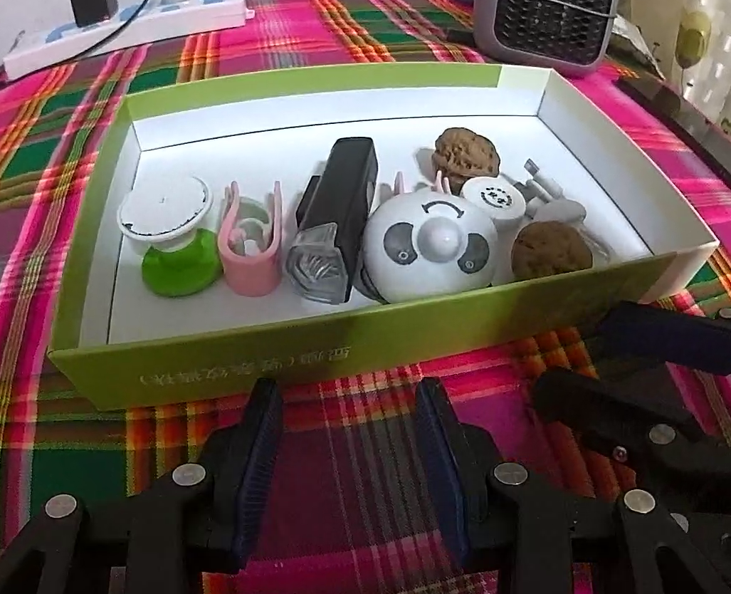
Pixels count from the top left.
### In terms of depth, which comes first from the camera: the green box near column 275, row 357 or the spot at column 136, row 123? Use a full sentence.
For the green box near column 275, row 357 versus the spot at column 136, row 123, closer to the camera is the green box near column 275, row 357.

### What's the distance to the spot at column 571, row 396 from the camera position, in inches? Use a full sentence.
The estimated depth of the spot at column 571, row 396 from the camera is 4.6 inches.

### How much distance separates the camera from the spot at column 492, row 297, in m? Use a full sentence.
Measured from the camera, the spot at column 492, row 297 is 0.117 metres away.

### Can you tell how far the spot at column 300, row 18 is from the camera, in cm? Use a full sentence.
Along the camera's viewing axis, the spot at column 300, row 18 is 35.9 centimetres out.

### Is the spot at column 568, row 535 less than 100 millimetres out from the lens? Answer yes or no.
Yes

